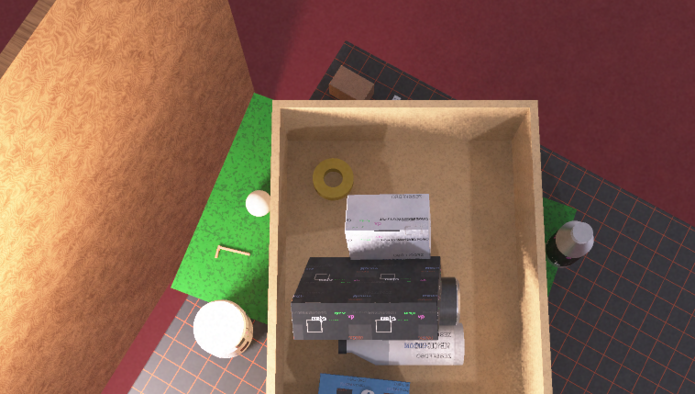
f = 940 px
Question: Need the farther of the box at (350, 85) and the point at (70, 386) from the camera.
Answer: the point at (70, 386)

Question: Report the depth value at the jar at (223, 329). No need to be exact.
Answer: 1.4 meters

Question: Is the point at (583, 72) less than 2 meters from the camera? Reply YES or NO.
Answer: NO

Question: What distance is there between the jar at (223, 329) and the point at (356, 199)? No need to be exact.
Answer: 0.3 meters

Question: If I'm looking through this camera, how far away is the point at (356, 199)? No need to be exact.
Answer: 1.4 meters

